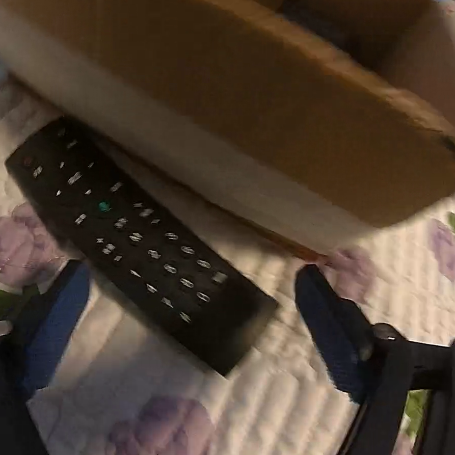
Q1. Before I do anything, I need to know how wide the black remote control @ (x=138, y=236) is. Roughly is fine.
A1. 4 cm.

Q2. What's the depth to the cardboard box @ (x=219, y=77)? Roughly is fine.
A2. 8 cm.

Q3. Estimate the distance between the camera and the black remote control @ (x=138, y=236). Roughly is fine.
A3. 13 cm.

